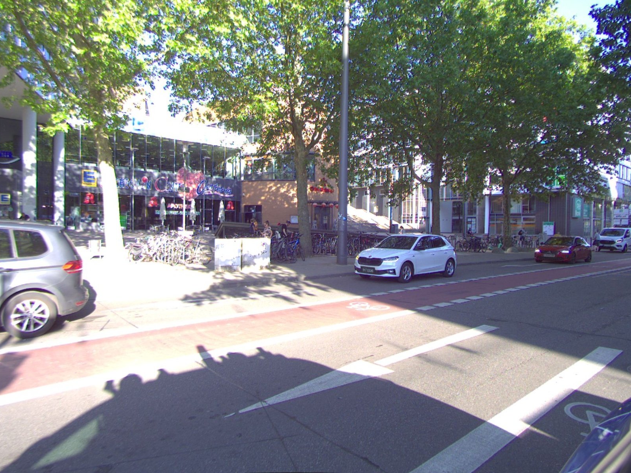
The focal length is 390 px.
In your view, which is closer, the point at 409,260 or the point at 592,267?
the point at 409,260

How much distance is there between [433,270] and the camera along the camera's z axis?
12.8 metres

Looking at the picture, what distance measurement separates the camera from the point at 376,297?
8937mm

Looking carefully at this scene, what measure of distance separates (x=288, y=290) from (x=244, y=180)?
38.1 meters

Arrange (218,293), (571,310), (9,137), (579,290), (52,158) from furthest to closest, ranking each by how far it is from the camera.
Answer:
(9,137)
(52,158)
(579,290)
(218,293)
(571,310)

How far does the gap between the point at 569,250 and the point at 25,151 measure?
34017 mm

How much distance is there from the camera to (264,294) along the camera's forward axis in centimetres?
903

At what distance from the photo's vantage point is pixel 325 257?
705 inches

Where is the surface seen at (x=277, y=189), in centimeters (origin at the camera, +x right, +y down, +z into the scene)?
(-441, -523, 4523)

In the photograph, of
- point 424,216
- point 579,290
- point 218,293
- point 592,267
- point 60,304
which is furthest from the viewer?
point 424,216

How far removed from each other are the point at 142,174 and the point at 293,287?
112 ft

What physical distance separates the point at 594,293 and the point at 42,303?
38.2 feet

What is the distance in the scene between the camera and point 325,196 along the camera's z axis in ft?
153

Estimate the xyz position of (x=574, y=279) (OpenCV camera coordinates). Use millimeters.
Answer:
(8013, 1287, 12617)

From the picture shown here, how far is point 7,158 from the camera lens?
104ft

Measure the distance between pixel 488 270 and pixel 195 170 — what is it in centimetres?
3485

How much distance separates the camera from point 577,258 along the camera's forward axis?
820 inches

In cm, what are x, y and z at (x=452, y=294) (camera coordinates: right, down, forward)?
(323, 132, 949)

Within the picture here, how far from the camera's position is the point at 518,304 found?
8206 mm

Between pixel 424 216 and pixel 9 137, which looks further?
pixel 424 216

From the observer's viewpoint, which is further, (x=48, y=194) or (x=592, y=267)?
(x=48, y=194)

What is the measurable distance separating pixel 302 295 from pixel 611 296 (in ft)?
23.3

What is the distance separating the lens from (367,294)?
9.36m
